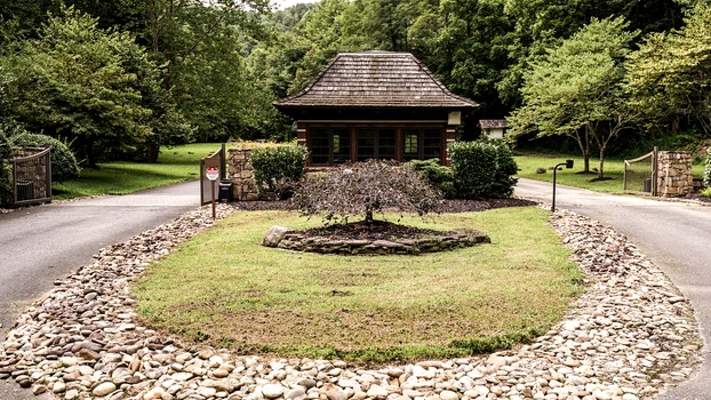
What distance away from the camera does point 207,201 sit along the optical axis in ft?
55.3

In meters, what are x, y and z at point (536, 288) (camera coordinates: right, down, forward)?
(2.34, 1.14, 7.30)

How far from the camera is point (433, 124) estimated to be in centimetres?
2375

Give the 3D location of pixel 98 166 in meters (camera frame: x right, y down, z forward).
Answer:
(-13.71, -1.79, 31.60)

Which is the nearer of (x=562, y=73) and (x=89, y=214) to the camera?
(x=89, y=214)

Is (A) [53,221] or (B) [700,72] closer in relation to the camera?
(A) [53,221]

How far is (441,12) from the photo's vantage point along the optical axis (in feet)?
168

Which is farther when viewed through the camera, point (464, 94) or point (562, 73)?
point (464, 94)

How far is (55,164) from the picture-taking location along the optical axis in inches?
789

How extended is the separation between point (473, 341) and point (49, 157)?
52.8 ft

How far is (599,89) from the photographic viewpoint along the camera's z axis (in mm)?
28051

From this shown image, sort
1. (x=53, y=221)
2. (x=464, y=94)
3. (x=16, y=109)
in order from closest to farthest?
(x=53, y=221)
(x=16, y=109)
(x=464, y=94)

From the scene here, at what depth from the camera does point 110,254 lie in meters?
9.63

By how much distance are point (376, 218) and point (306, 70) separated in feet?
142

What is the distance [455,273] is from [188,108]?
34433mm

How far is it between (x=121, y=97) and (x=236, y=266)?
751 inches

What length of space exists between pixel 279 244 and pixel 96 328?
4.57 meters

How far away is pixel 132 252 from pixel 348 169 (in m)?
4.09

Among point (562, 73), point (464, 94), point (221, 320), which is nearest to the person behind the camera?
point (221, 320)

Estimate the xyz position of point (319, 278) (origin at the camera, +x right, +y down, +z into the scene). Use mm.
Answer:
(-494, 1084, 7978)

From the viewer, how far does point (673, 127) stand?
127 ft

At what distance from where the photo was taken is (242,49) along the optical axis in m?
43.0

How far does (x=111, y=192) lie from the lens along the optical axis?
21.1 metres
